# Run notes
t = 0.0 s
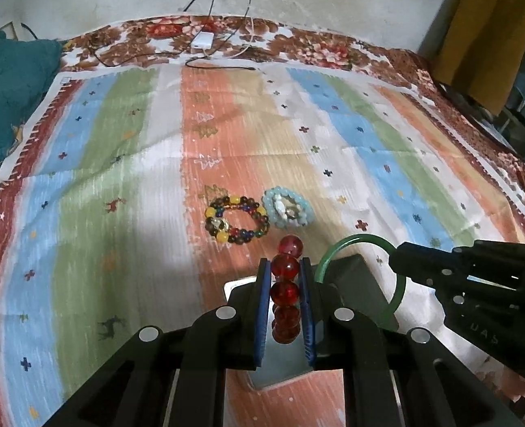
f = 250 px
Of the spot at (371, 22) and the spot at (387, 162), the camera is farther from the spot at (371, 22).
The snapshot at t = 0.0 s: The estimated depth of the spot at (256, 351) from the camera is 6.4 cm.
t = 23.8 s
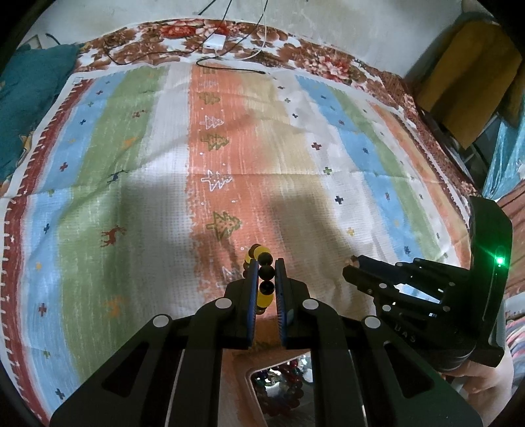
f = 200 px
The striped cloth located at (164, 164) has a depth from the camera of 24.2 cm.
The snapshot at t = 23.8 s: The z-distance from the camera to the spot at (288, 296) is 8.6 cm.
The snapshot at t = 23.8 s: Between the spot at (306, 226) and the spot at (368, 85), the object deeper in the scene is the spot at (368, 85).
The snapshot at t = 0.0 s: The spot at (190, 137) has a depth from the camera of 38.4 cm.
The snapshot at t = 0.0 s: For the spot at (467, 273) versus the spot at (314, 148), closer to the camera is the spot at (467, 273).
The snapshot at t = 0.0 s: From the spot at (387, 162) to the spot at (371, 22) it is 95.5 cm.
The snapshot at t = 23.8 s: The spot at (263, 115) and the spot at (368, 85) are 72.8 cm apart.
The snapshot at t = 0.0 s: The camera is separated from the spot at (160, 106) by 44.5 cm.
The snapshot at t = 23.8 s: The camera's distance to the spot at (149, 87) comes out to 32.2 cm.
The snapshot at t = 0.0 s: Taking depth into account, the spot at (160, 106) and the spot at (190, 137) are 14.4 cm apart.
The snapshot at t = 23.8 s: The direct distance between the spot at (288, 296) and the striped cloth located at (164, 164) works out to 24.1 cm.
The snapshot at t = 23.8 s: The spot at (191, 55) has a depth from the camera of 43.4 cm.
